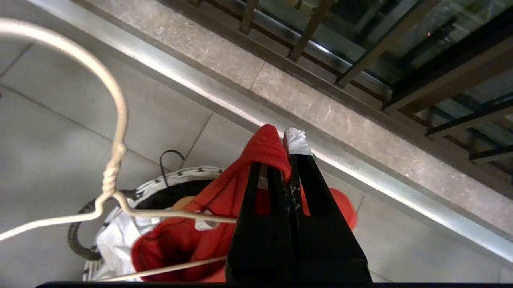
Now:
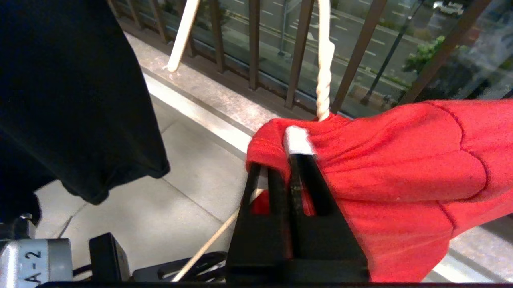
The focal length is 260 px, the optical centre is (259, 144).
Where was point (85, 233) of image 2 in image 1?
out of view
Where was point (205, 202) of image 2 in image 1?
[111, 131]
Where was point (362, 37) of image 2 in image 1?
out of view
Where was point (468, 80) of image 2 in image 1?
out of view
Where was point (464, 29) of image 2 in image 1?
out of view
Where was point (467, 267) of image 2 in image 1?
[377, 167]
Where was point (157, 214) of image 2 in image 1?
[48, 152]
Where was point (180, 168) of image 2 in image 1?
[69, 91]
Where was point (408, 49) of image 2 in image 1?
out of view
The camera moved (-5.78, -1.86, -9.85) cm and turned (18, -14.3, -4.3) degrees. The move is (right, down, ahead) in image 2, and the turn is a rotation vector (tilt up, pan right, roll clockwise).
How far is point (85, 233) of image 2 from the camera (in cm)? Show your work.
Match in image 1: out of view, so can't triangulate
Depth ≈ 90.0 cm
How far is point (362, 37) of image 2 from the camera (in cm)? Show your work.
Match in image 1: out of view, so can't triangulate
Depth ≈ 50.1 cm
